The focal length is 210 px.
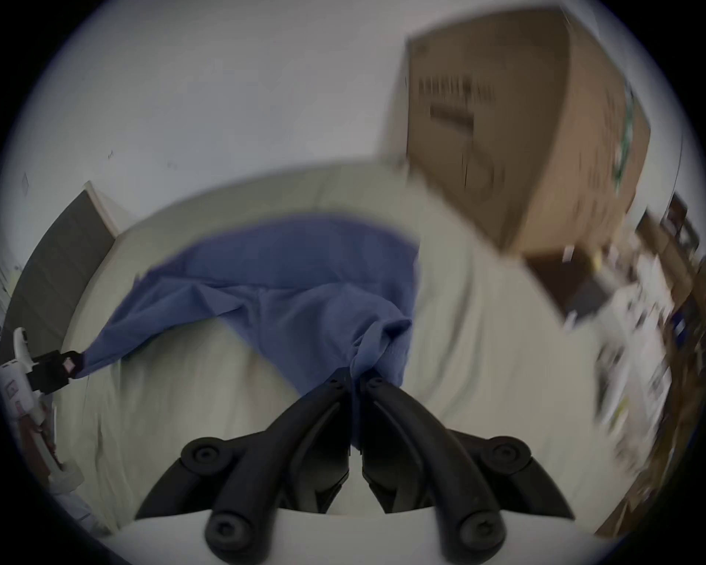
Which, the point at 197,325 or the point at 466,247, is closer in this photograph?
the point at 197,325

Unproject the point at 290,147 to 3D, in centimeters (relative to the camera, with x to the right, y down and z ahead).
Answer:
(-22.5, -48.5, 63.6)

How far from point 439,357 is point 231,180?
0.760 metres

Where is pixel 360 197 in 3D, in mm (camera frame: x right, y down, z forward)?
(15, -170, 397)

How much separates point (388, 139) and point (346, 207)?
0.508 metres

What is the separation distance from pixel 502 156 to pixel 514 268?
0.622 feet

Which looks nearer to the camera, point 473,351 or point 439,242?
point 473,351

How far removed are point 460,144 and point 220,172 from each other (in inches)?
31.99

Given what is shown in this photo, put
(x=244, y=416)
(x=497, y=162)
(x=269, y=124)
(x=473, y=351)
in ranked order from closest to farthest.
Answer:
(x=244, y=416) < (x=473, y=351) < (x=497, y=162) < (x=269, y=124)

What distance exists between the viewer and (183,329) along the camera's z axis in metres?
0.229

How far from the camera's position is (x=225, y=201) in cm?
46.0

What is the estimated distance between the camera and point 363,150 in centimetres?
61.8

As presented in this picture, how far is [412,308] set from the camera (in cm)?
22.7

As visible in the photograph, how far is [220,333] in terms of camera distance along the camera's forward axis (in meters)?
0.220

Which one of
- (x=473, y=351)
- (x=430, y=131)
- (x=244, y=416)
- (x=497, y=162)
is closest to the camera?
(x=244, y=416)

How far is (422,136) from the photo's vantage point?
1.682 ft

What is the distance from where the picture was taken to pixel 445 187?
1.390 feet

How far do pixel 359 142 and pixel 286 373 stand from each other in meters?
0.770

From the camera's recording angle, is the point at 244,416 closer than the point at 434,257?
Yes

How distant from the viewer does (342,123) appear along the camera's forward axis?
0.594 metres

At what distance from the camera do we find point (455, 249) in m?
0.289

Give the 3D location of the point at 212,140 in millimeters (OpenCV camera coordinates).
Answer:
(-510, -514, 532)

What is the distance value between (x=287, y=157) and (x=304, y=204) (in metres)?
0.429
